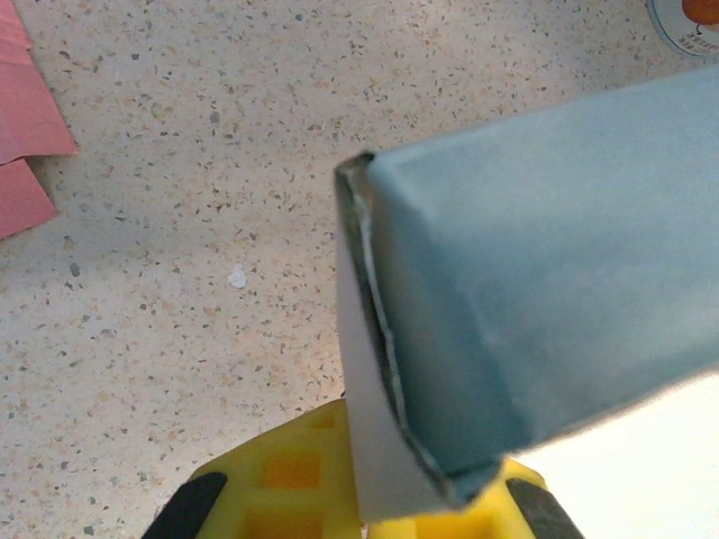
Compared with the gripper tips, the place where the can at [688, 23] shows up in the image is higher.
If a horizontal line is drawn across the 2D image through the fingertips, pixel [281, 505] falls below it.
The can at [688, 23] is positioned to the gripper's right.
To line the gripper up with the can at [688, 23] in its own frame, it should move 187 millimeters right and 86 millimeters up.
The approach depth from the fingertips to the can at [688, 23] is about 228 millimeters.
